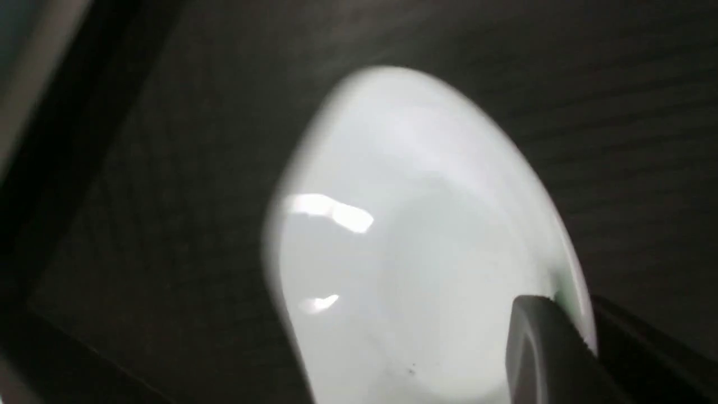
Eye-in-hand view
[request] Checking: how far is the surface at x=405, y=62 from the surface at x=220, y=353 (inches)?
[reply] Approx. 5.8 inches.
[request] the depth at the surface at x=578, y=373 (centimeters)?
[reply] Approx. 8.8 centimeters.
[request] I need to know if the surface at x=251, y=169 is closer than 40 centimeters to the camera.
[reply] Yes.
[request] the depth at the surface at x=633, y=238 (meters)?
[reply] Approx. 0.205 meters.
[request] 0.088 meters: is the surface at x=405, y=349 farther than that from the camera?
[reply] Yes.
